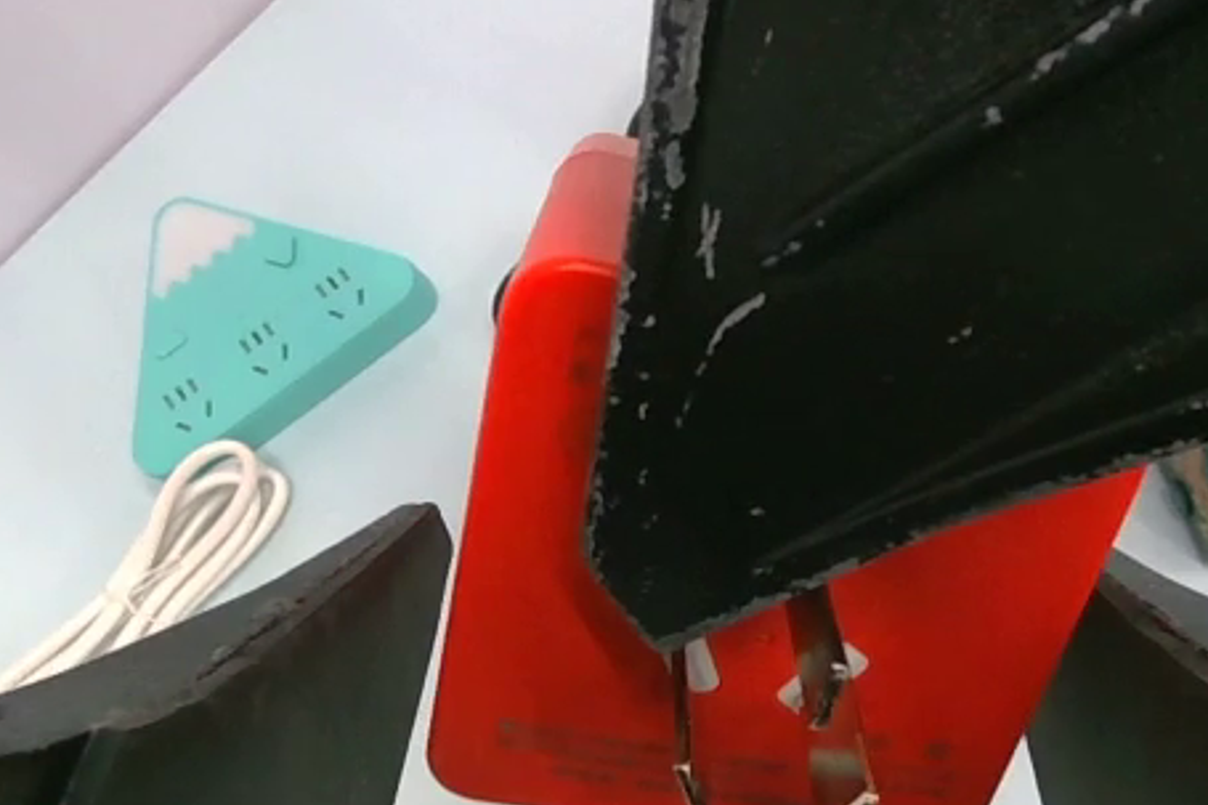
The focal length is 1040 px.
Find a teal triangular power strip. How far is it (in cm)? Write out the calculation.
Pixel: (266, 312)
Opposite edges: (145, 334), (378, 356)
Span in the image = sqrt((378 - 145)**2 + (356 - 334)**2) = 234 px
Actual span ~ 10.6 cm
Depth = focal length * actual span / span in the image = 1040 * 10.6 / 234 = 47.1 cm
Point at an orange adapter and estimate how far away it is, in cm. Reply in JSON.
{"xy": [736, 750], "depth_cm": 10.2}
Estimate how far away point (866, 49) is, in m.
0.061
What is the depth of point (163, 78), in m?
0.577
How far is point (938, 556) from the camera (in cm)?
9.0
